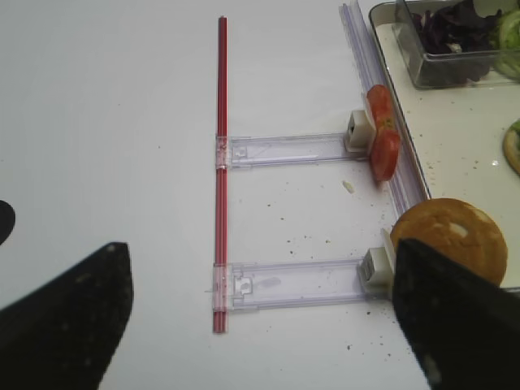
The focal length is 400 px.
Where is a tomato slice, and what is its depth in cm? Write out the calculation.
Pixel: (385, 148)
Endpoints: (380, 180), (388, 130)
Apparent size = √((388 − 380)² + (180 − 130)²) = 51 px
Real size ≈ 4.5 cm
Distance from the camera = focal length × real size / apparent size = 400 × 4.5 / 51 = 35.3 cm
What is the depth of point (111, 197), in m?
0.39
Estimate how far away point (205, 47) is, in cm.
50.2
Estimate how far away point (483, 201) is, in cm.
36.9
